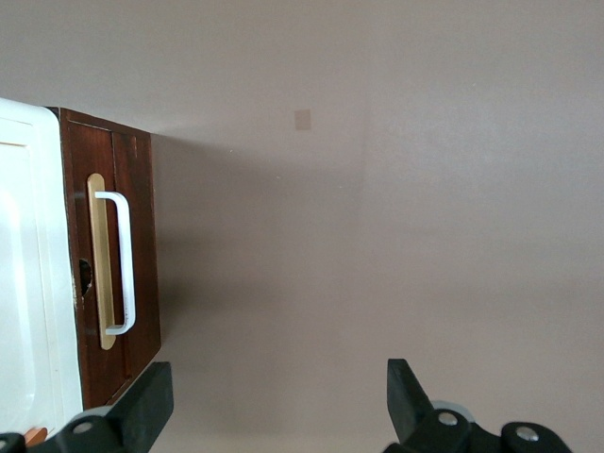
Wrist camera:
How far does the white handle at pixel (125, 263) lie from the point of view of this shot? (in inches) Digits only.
16.6

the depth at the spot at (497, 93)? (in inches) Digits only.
21.2

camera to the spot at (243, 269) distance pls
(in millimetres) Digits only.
584

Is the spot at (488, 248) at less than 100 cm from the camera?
yes

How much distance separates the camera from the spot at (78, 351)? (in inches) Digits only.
15.1

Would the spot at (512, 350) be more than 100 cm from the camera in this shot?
no

